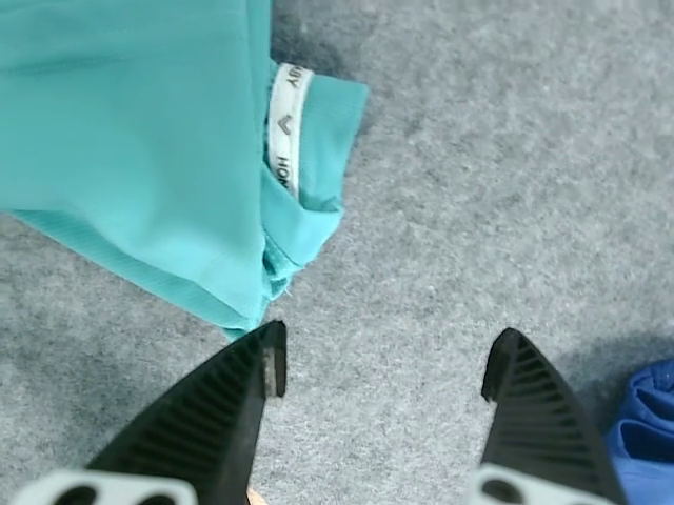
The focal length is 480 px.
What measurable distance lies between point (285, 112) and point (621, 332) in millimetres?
170

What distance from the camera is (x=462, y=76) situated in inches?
6.63

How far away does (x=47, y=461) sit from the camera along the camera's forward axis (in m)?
0.213

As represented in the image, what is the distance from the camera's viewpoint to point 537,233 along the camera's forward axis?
0.618 feet

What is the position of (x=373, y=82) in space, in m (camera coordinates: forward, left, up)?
(0.168, -0.015, 0.058)

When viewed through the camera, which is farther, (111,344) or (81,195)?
(111,344)

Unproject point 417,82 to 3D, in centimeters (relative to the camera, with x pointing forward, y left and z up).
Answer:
(16.8, -3.0, 5.8)

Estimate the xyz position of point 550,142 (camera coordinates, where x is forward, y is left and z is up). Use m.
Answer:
(0.177, -0.081, 0.039)

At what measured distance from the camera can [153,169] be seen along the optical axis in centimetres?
14.3

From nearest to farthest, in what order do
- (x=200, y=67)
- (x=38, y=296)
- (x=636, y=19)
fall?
(x=200, y=67), (x=636, y=19), (x=38, y=296)

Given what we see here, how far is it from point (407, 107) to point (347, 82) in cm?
3.1

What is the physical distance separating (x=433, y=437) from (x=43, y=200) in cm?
18.5

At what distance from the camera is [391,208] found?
7.19 inches

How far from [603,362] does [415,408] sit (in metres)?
0.085

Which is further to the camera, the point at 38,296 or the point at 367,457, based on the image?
the point at 367,457

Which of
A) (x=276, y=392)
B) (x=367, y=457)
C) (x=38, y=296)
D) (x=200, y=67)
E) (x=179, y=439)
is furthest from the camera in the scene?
(x=367, y=457)

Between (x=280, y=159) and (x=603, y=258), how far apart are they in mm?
137

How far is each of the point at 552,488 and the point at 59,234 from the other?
167mm

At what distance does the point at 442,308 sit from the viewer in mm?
198

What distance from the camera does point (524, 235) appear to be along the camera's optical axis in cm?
18.9

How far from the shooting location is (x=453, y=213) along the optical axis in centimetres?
18.5

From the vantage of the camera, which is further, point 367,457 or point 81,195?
point 367,457

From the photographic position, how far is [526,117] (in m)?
0.174
